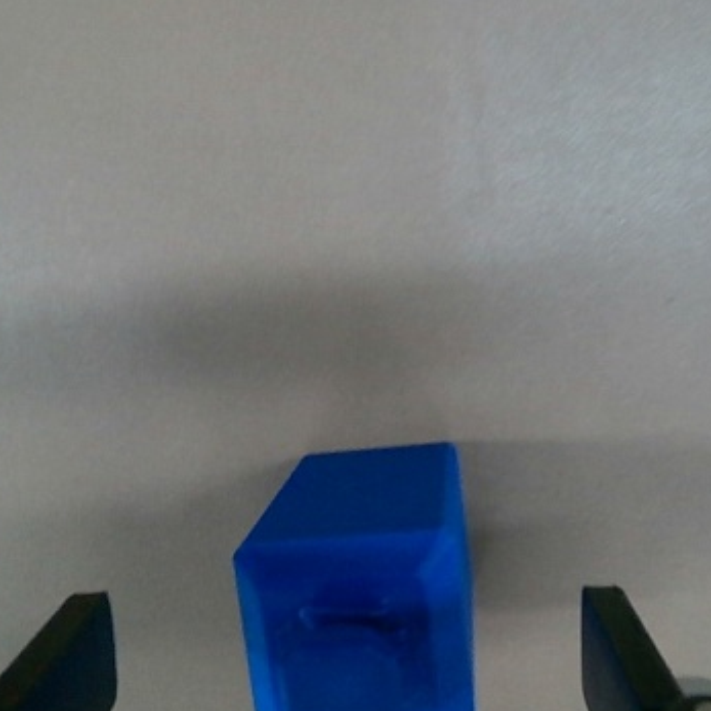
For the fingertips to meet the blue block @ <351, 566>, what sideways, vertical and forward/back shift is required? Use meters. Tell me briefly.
0.001 m to the left, 0.001 m up and 0.006 m forward to get there.
